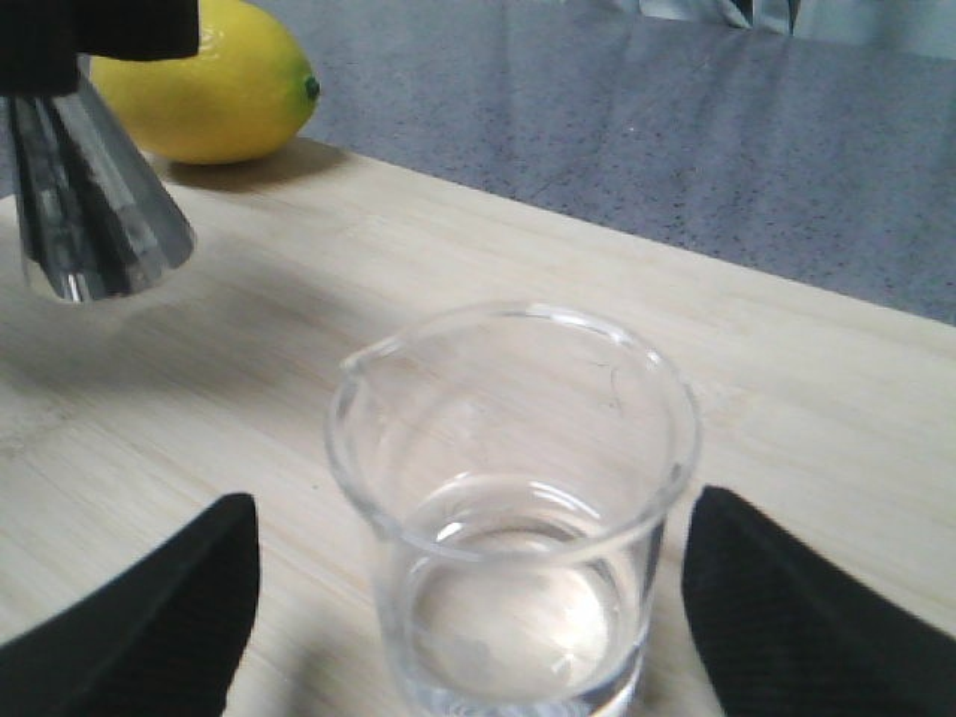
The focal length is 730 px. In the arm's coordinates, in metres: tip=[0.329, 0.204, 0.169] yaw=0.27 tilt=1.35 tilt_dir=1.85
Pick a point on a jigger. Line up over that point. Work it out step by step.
Jigger: at (105, 230)
Where the gripper would land: (495, 631)
Offset right in the picture ≈ -0.089 m
Offset up in the picture ≈ 0.086 m
Picture right, in the arm's axes = (cos(yaw), sin(yaw)) = (cos(0.27), sin(0.27)) = (0.964, 0.267)
Picture up, in the arm's axes = (-sin(yaw), cos(yaw)) = (-0.267, 0.964)
Move = offset right × picture right + offset up × picture up = -0.089 × (0.964, 0.267) + 0.086 × (-0.267, 0.964) = (-0.109, 0.059) m
New position = tip + move = (0.329, 0.204) + (-0.109, 0.059) = (0.220, 0.263) m
Length of the move = √((-0.109)² + 0.059²) = 0.124 m
Already lined up (within 0.02 m)? 0.124 ≥ 0.02, so no
